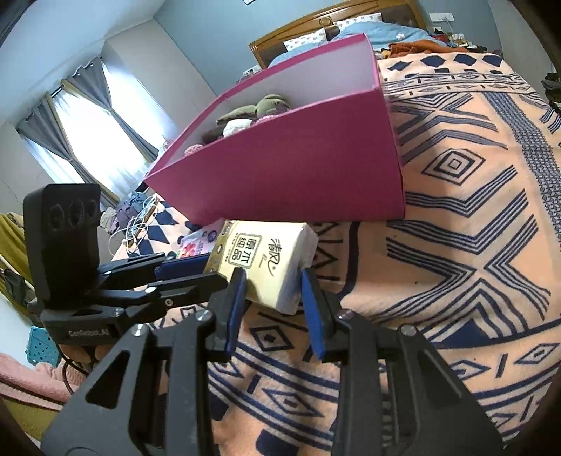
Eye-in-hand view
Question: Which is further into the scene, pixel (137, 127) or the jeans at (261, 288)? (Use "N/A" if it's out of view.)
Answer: N/A

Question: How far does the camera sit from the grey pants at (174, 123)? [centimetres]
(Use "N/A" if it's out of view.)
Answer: N/A

